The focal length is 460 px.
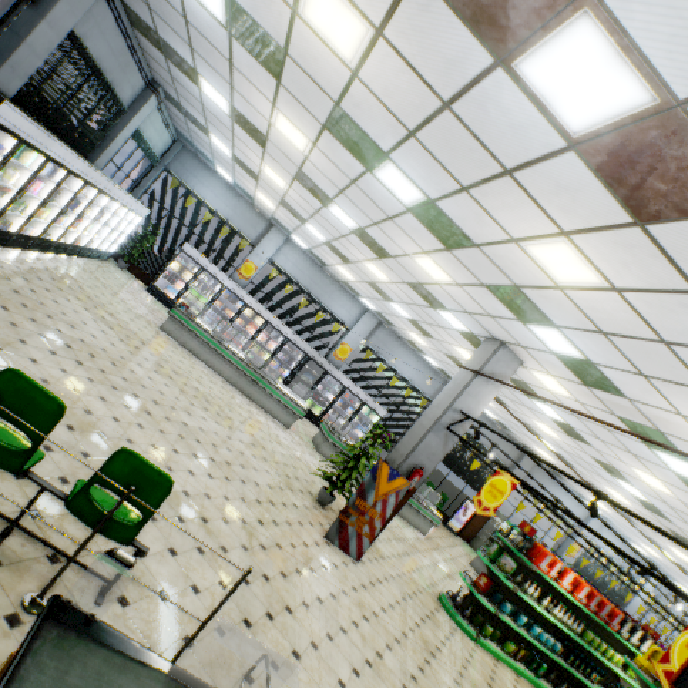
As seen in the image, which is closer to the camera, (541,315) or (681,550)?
(541,315)

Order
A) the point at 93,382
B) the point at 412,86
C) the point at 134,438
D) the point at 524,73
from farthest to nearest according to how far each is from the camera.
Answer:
the point at 93,382, the point at 134,438, the point at 412,86, the point at 524,73

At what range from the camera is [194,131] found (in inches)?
526

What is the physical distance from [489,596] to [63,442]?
9.20m

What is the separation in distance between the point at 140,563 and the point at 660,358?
239 inches

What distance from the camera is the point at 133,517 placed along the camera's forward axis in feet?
11.5

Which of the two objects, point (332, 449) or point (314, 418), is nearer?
point (332, 449)

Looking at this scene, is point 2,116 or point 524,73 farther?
point 2,116

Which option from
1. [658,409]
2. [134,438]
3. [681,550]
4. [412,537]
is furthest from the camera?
[681,550]

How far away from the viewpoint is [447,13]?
3.42 meters

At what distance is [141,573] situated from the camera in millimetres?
3871

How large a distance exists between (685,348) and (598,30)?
3673mm

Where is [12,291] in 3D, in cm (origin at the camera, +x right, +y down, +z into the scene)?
(-530, -84, 694)

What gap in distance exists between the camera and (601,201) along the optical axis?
4041mm

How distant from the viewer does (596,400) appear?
28.4 ft

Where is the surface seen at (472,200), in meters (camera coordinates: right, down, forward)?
(1.51, -1.73, 5.53)

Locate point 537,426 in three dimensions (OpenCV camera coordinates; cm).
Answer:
(598, 256, 1464)

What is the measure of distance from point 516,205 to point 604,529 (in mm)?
24121

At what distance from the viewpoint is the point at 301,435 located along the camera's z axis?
14425 millimetres

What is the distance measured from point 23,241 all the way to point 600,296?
10358 millimetres

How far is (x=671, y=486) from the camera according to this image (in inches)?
391

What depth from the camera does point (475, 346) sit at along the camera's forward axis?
11589 mm

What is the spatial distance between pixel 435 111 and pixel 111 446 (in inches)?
201
